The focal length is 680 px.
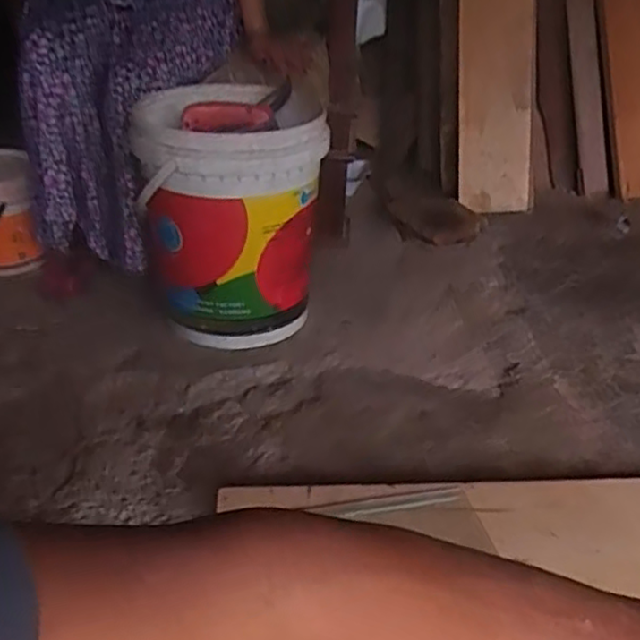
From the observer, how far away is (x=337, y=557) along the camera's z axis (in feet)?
0.75

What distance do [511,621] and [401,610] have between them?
5.3 centimetres

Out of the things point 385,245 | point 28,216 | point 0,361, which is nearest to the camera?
point 0,361

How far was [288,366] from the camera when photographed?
1156 mm

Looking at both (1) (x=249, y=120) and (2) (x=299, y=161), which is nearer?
(2) (x=299, y=161)

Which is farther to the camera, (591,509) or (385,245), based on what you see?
(385,245)

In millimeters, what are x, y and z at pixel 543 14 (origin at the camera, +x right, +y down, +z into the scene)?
(574, -778, 1882)

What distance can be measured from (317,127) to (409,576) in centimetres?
88.7

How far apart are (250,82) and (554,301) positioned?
2.344 ft

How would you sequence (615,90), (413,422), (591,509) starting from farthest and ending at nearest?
(615,90) > (413,422) > (591,509)

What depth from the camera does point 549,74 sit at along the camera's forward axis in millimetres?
1930

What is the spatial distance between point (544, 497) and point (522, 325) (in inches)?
20.28

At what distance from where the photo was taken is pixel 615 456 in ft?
3.28

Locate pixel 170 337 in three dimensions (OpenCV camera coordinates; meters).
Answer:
(-0.252, 0.030, 1.145)

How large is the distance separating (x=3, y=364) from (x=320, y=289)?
58.3 cm

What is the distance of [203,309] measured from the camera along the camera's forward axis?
44.45 inches

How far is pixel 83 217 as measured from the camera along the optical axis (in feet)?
3.96

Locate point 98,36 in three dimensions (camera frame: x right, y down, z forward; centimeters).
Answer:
(-36.9, -46.6, 117.9)

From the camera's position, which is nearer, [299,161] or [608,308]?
[299,161]

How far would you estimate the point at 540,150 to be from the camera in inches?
75.39

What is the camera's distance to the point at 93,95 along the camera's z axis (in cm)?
117.5

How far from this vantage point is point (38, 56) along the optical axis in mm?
1095

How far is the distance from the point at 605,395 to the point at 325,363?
464 millimetres
